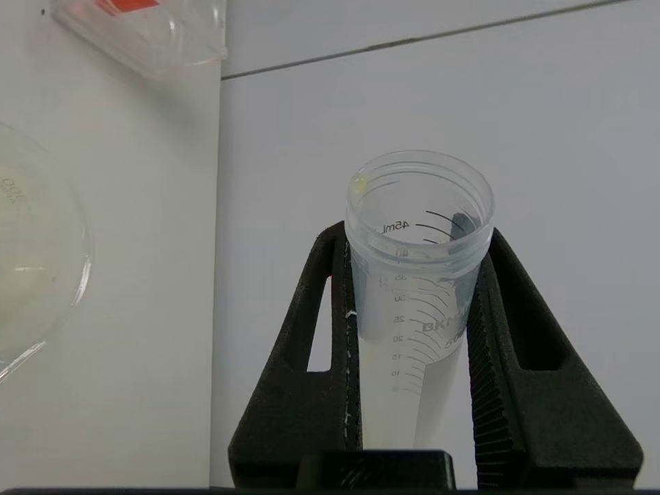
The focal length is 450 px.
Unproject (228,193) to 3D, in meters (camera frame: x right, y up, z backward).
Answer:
(-0.099, 0.053, -0.452)

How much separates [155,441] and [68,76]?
0.261 metres

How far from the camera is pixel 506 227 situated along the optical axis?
0.348 metres

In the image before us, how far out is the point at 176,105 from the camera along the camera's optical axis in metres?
0.400

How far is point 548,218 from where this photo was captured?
33.8 cm

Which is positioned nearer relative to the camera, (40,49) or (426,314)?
(426,314)

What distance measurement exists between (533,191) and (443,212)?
0.720ft

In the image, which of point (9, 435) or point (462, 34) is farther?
point (462, 34)

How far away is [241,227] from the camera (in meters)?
0.441

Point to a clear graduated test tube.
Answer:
(408, 302)

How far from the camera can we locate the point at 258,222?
0.435 meters

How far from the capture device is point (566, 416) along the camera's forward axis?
0.092m

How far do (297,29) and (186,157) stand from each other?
17.0 centimetres

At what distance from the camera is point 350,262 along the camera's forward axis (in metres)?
0.151

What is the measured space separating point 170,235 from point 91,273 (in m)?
0.081

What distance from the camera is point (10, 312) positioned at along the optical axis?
25.7cm

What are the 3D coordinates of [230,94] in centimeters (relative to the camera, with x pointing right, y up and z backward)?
(-10.0, 15.6, -46.8)

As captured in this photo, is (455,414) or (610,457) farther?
(455,414)
